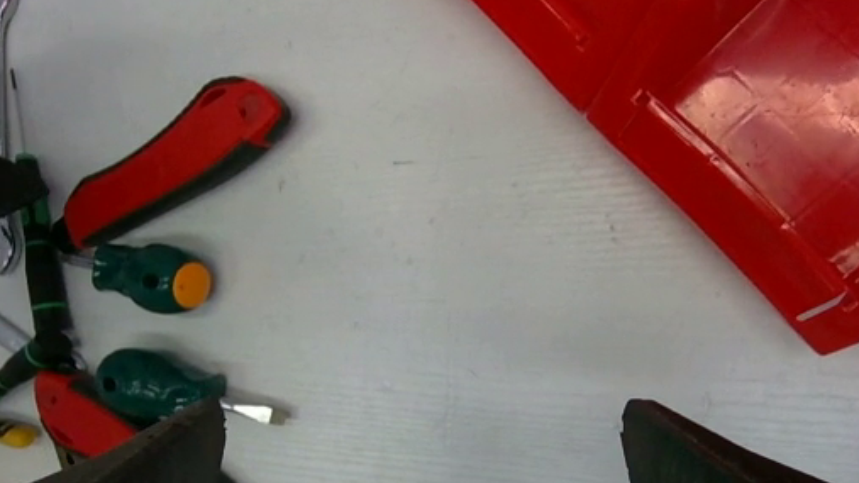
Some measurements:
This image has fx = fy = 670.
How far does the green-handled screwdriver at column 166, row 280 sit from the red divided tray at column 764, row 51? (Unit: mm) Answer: roughly 264 mm
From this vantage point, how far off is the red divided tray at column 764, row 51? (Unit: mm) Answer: roughly 244 mm
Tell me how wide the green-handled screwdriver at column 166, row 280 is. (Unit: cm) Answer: roughly 2.6 cm
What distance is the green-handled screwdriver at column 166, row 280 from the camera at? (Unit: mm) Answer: roughly 304 mm
